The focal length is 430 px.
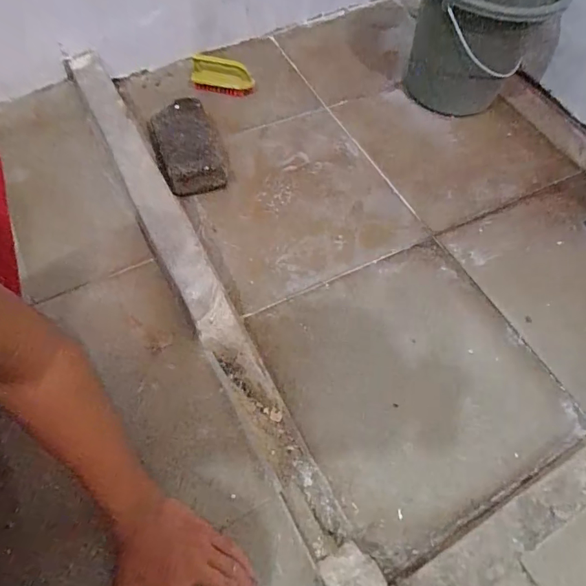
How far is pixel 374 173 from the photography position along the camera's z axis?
2.793 ft

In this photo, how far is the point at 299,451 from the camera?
0.59m

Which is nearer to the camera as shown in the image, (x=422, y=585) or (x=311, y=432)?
(x=422, y=585)

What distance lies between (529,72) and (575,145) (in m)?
0.18

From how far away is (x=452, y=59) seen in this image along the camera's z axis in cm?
83.0

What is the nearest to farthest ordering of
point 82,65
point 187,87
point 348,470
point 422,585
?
point 422,585 < point 348,470 < point 82,65 < point 187,87

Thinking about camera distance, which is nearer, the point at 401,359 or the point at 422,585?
the point at 422,585

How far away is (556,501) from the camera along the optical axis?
529mm

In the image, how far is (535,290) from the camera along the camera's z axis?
73.4cm

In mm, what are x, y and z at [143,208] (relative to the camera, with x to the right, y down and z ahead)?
(-239, -135, 691)

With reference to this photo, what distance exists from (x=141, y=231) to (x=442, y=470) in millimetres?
574

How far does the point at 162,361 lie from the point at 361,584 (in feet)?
1.19

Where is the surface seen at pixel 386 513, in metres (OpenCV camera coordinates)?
(0.120, 0.284, 0.555)

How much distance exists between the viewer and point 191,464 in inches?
21.06

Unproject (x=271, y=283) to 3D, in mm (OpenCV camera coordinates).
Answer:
(-36, -16, 719)

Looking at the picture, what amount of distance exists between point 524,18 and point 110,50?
2.693 feet

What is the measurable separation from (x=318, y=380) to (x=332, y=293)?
15.0 cm

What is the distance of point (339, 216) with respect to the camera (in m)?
0.79

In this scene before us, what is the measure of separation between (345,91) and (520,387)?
29.54 inches

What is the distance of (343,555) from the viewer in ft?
1.65

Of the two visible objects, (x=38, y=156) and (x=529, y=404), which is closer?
(x=529, y=404)

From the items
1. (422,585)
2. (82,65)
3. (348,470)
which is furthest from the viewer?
(82,65)

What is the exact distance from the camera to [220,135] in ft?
2.97
